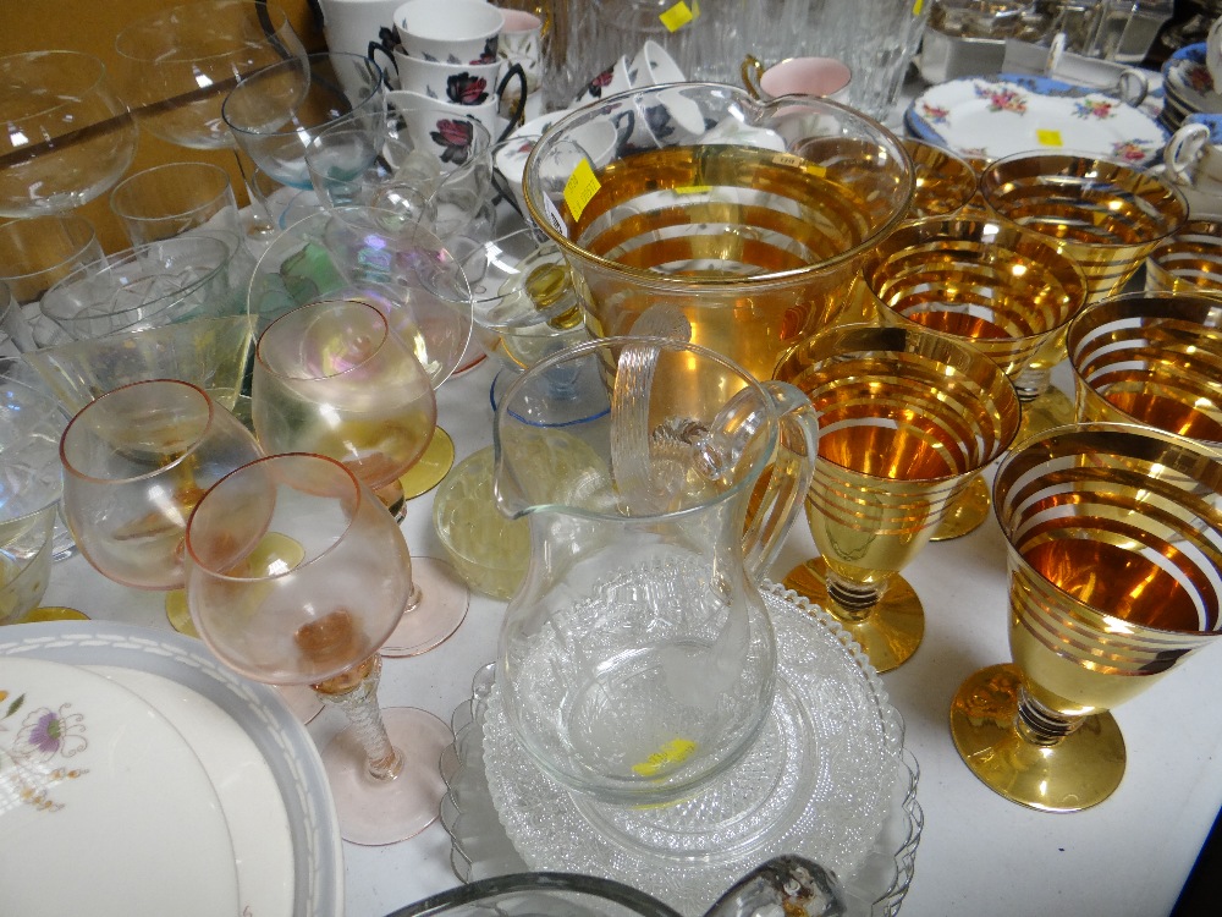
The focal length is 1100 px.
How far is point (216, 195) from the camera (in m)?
0.560
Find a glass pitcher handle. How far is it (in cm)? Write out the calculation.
Location: (780, 478)
Edges: (758, 578), (799, 390)
Size in the image = sqrt((799 - 758)**2 + (578 - 390)**2) = 192 px
Actual size ~ 6.2 cm
Depth = focal length * actual size / size in the image = 1100 * 6.2 / 192 = 35.5 cm
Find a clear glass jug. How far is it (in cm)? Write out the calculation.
Location: (644, 559)
Edges: (626, 801), (662, 306)
Size in the image = sqrt((662 - 626)**2 + (801 - 306)**2) = 496 px
Actual size ~ 16.7 cm
Depth = focal length * actual size / size in the image = 1100 * 16.7 / 496 = 37.0 cm
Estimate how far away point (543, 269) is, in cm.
52.1
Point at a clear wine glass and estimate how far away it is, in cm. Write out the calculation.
Location: (318, 622)
Edges: (248, 465), (409, 835)
Size in the image = sqrt((409 - 248)**2 + (835 - 465)**2) = 404 px
Actual size ~ 12.7 cm
Depth = focal length * actual size / size in the image = 1100 * 12.7 / 404 = 34.6 cm
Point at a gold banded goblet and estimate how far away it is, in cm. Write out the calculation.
Location: (889, 465)
Edges: (874, 665), (915, 328)
Size in the image = sqrt((915 - 874)**2 + (665 - 328)**2) = 339 px
Actual size ~ 12.6 cm
Depth = focal length * actual size / size in the image = 1100 * 12.6 / 339 = 40.9 cm
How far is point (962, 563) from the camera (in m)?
0.465
